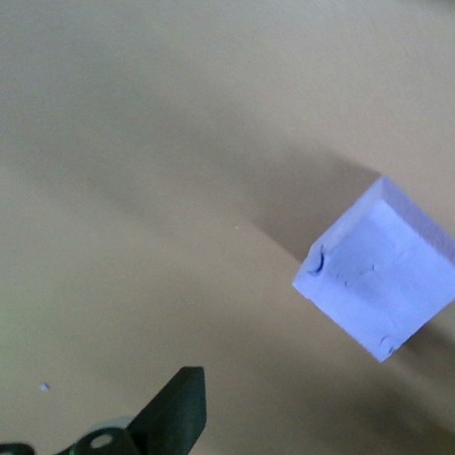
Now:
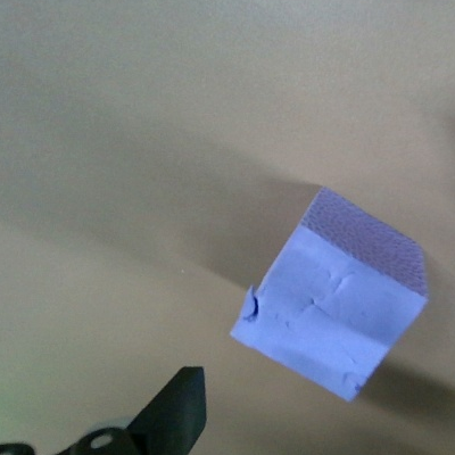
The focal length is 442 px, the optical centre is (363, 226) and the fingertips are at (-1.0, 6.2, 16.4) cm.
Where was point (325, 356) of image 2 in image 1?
[371, 317]
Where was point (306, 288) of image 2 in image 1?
[370, 254]
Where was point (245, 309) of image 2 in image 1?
[309, 265]
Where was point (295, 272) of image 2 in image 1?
[364, 239]
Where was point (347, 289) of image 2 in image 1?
[406, 261]
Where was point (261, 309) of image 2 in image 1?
[325, 267]
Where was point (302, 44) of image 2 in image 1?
[393, 50]
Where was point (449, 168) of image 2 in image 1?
out of view
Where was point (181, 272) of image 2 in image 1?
[235, 227]
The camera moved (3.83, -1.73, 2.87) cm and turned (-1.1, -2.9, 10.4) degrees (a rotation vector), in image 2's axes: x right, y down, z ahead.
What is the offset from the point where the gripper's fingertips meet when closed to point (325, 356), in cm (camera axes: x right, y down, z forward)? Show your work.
Match in image 1: (371, 317)
Lens distortion: small
Without the rotation = (371, 317) rotated by (1.1, 2.9, -10.4) degrees = (409, 304)
Parallax in x = 409 - 325 = 84 px
Pixels from centre = 409 - 363 = 46 px
Depth = (focal length · move right - pixels from centre · move ahead) / parallax = (442 · 3.83 - 46 · 2.87) / 84 = (1692.86 - 132.02) / 84 = 1560.84 / 84 = 18.6 cm
Right of the camera = (x - centre x) · depth / focal length = (325 - 363) · 18.6 / 442 = -1.6 cm
Down from the camera = (y - centre y) · depth / focal length = (356 - 226) · 18.6 / 442 = 5.5 cm
Offset = (right, down, depth) - fingertips = (-1.6, 5.5, 18.6) - (-1.0, 6.2, 16.4) = (-0.6, -0.7, 2.2) cm
Would closing now pinch that exact spot? no
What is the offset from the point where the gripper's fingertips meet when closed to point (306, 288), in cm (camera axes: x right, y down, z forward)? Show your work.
Match in image 1: (370, 254)
Lens distortion: small
Without the rotation = (370, 254) rotated by (1.1, 2.9, -10.4) degrees = (396, 242)
Parallax in x = 396 - 306 = 90 px
Pixels from centre = 396 - 363 = 33 px
Depth = (focal length · move right - pixels from centre · move ahead) / parallax = (442 · 3.83 - 33 · 2.87) / 90 = (1692.86 - 94.71) / 90 = 1598.15 / 90 = 17.8 cm
Right of the camera = (x - centre x) · depth / focal length = (306 - 363) · 17.8 / 442 = -2.3 cm
Down from the camera = (y - centre y) · depth / focal length = (288 - 226) · 17.8 / 442 = 2.5 cm
Offset = (right, down, depth) - fingertips = (-2.3, 2.5, 17.8) - (-1.0, 6.2, 16.4) = (-1.3, -3.7, 1.4) cm
Would closing now pinch that exact spot? no
